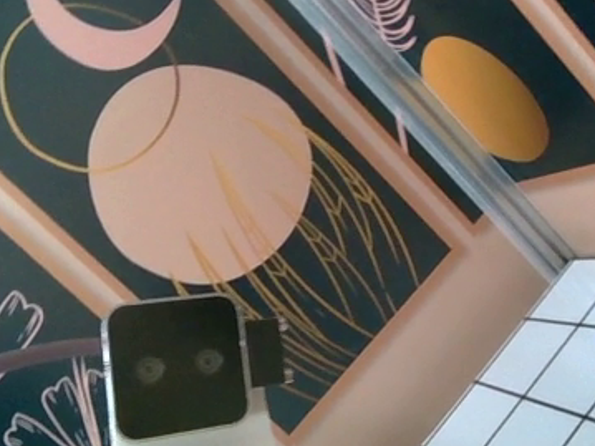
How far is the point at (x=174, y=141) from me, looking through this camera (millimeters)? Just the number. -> 760
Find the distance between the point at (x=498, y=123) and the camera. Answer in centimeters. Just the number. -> 74.4
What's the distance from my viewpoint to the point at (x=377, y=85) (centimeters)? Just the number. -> 81.0
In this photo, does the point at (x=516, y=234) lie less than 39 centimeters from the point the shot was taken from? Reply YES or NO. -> NO
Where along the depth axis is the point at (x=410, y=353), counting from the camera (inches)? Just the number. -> 31.5
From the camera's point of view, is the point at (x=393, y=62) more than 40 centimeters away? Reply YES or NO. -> YES
